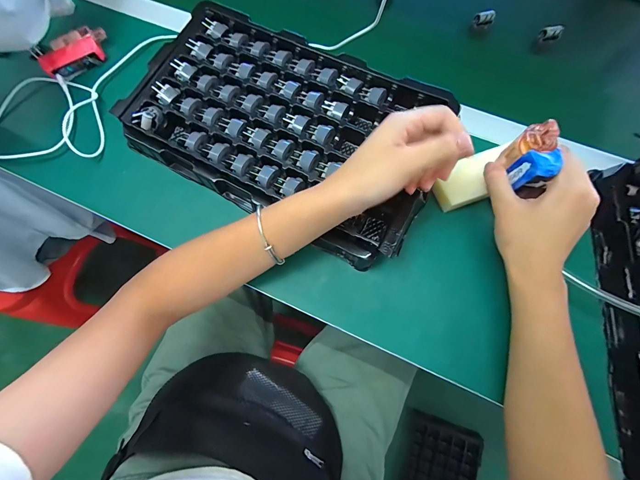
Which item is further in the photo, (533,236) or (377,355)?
(377,355)

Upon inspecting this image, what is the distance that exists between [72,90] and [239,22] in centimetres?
26.4

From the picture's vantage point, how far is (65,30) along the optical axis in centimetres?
41.9

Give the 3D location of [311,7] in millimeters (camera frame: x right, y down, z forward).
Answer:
(-24, -630, 801)

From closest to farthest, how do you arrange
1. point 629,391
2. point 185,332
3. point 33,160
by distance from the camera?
point 629,391, point 33,160, point 185,332

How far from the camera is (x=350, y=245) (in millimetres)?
340

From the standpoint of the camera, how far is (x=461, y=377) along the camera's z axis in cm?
33.1

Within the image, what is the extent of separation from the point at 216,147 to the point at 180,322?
1.053ft

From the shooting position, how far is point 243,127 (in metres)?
0.350

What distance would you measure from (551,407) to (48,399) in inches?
16.10

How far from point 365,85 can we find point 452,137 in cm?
17.3

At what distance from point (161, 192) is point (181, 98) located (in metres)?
0.262

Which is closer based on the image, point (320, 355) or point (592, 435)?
point (592, 435)

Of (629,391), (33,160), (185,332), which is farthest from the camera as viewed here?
(185,332)

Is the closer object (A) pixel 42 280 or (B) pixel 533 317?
(B) pixel 533 317

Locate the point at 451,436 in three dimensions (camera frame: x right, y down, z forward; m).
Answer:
(0.383, 0.575, 0.927)

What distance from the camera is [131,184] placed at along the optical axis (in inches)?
20.39

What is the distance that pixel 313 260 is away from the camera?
1.192ft

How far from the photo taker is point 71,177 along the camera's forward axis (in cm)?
44.0

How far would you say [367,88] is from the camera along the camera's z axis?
36.9cm

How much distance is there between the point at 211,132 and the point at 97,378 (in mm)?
265

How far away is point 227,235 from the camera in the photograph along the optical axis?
289mm

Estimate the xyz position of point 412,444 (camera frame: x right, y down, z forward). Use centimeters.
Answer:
(27.3, 60.8, 94.2)
